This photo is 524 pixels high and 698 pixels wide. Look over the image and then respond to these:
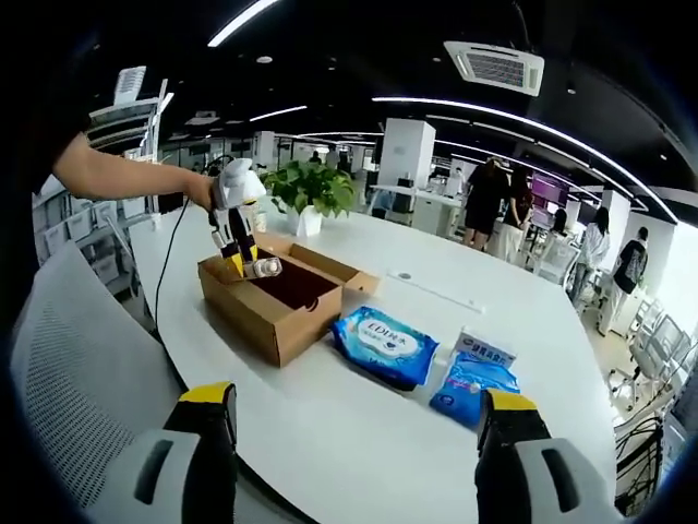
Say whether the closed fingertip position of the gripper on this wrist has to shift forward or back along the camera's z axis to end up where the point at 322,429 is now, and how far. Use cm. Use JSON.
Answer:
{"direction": "forward", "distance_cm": 12.6}

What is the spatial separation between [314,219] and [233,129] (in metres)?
6.60

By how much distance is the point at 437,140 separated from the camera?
17.718 feet

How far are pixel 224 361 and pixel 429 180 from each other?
6.18m

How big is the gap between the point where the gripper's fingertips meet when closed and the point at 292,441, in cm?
20.0

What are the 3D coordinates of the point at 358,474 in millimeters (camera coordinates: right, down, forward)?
(1, 227, 201)

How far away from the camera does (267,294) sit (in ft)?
1.65

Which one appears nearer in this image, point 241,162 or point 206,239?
point 241,162

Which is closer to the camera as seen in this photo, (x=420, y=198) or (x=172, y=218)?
(x=172, y=218)

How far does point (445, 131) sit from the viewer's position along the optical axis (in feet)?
16.63

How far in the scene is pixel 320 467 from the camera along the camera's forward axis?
20.3 centimetres

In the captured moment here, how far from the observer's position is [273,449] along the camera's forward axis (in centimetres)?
21.4

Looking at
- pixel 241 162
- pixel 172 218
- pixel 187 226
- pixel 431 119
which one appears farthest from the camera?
pixel 431 119

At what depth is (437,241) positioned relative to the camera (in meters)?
1.07

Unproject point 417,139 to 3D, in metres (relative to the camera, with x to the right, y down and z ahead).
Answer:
(1.450, -3.456, 4.715)

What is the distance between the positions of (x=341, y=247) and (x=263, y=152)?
610.6 centimetres

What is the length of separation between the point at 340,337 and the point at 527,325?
1.712ft

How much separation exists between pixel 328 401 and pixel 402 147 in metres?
5.93

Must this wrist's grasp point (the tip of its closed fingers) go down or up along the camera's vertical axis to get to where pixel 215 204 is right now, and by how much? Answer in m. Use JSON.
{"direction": "up", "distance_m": 0.180}

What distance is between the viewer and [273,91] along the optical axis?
3.26 meters

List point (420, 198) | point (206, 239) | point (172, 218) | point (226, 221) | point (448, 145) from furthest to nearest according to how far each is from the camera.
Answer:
1. point (448, 145)
2. point (420, 198)
3. point (172, 218)
4. point (206, 239)
5. point (226, 221)

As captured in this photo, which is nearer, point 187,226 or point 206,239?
point 206,239

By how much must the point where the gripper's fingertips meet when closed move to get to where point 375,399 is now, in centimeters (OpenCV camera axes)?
(1.5, 11.7, 17.9)

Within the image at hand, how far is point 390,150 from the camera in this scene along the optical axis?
200.92 inches

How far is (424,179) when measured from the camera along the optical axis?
533.6 cm

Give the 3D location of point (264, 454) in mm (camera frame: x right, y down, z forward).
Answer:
(-113, 210, 204)

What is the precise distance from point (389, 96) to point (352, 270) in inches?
174.22
